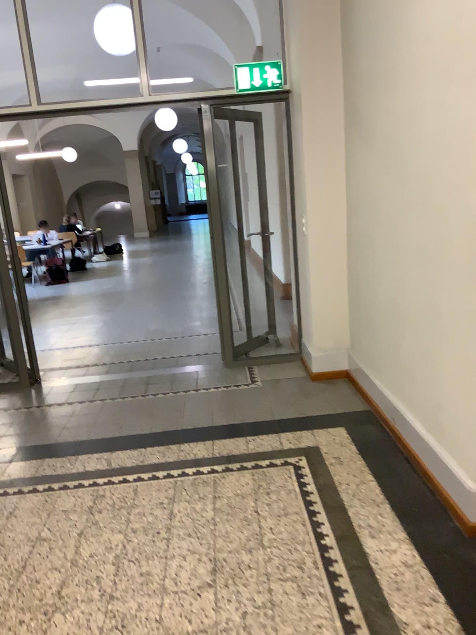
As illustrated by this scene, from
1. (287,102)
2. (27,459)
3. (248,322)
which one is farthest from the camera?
(248,322)

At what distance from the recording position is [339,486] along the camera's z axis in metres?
2.58

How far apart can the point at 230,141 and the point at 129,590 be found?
3183 millimetres

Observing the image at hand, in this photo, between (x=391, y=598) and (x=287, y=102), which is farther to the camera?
(x=287, y=102)

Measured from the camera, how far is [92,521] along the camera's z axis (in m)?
2.47

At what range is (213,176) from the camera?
416 cm

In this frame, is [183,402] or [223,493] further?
[183,402]

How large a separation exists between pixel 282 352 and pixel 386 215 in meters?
1.96

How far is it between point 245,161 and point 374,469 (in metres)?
2.56

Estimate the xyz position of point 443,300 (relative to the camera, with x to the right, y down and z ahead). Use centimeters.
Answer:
(90, -5, 229)

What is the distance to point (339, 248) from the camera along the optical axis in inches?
152

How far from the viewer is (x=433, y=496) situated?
2.42m

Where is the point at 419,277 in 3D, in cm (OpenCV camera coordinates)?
(87, -16, 253)

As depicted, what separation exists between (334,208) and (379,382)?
1.29 metres

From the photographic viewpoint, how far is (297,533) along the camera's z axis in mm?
2266

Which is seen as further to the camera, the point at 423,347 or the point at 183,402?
the point at 183,402

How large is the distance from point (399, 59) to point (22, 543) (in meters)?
2.84

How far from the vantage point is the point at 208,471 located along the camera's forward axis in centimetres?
282

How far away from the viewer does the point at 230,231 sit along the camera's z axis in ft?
14.1

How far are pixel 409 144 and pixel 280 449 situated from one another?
5.75ft

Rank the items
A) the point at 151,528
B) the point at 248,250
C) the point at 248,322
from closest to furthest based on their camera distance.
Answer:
the point at 151,528 → the point at 248,250 → the point at 248,322

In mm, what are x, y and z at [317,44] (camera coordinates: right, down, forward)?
(548, -1812, 3594)

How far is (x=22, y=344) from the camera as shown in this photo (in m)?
4.41
